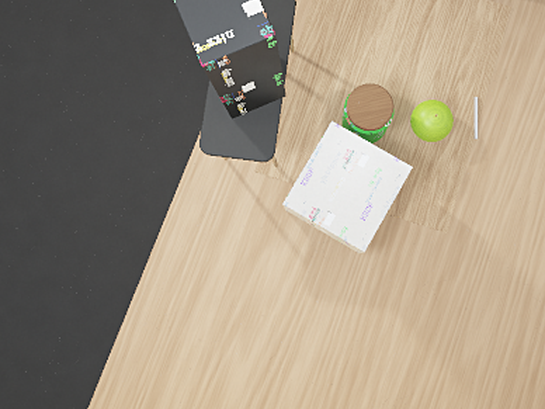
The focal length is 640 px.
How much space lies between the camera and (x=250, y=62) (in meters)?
0.61

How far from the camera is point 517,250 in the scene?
0.91 m

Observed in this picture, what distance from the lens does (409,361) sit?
90.4 cm

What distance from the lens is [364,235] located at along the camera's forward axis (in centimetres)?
82.7

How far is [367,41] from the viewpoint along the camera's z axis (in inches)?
37.39

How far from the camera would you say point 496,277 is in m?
0.91

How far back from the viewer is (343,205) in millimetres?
832
